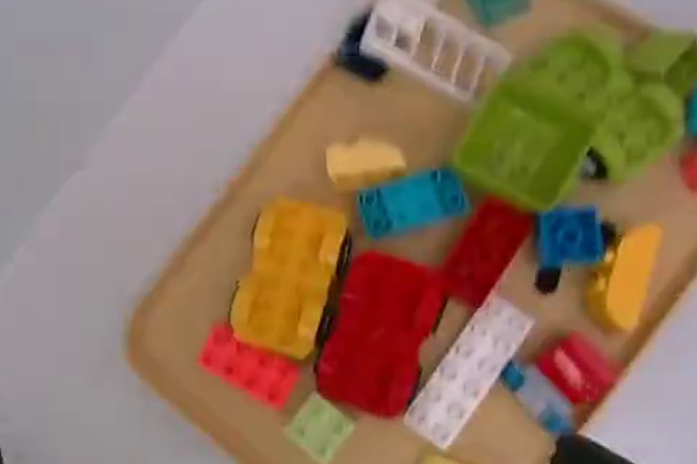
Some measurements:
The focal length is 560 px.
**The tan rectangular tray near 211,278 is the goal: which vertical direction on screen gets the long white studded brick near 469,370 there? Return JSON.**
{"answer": "up"}

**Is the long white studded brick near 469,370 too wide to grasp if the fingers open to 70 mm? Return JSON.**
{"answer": false}

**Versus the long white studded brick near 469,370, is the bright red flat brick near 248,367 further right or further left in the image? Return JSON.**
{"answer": "left"}

